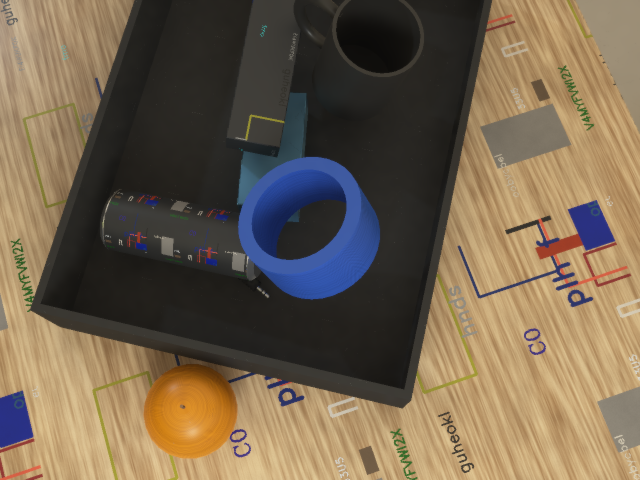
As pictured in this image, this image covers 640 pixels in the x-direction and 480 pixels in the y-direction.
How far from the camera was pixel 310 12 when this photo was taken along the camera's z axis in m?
0.786

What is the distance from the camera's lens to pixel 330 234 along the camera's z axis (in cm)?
72.4

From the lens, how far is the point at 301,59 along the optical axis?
77.2 centimetres

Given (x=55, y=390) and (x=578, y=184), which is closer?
(x=55, y=390)

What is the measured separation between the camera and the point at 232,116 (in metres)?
0.668

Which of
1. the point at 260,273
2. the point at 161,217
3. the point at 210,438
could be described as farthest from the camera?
the point at 260,273

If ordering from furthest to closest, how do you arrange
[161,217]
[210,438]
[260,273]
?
[260,273], [161,217], [210,438]

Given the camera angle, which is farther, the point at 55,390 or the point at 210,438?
the point at 55,390

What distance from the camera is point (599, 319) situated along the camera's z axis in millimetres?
704

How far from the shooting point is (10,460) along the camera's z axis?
0.676 m

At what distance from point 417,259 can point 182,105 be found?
0.848ft

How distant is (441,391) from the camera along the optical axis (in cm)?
68.9

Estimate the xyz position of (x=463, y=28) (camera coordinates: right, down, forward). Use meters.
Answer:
(0.136, -0.200, 0.780)

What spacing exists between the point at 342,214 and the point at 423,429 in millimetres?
197

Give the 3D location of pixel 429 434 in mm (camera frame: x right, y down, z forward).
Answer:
(90, 160, 679)

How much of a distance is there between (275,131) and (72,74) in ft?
0.762

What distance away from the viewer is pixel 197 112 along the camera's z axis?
2.488 feet

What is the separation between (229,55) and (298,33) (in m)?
0.113

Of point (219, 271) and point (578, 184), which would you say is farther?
point (578, 184)

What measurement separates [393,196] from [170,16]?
27.7 centimetres

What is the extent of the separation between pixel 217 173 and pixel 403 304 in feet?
0.668

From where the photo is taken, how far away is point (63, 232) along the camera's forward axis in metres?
0.652

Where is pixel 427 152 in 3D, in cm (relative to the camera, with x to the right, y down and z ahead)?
(9.7, -7.9, 74.5)
